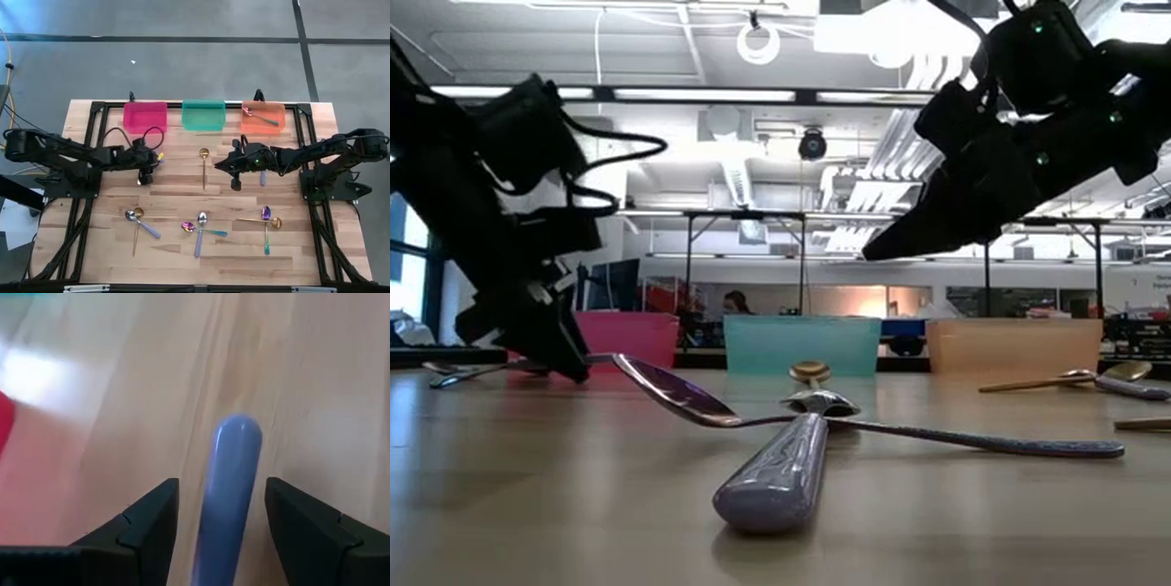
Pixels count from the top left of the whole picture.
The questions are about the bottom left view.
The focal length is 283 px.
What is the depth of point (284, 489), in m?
0.09
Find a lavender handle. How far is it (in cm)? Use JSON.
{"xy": [235, 435], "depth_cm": 9.7}
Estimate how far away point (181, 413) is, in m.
0.14
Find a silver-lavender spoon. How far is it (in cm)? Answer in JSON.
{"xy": [227, 492], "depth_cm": 9.4}
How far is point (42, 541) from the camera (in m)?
0.13
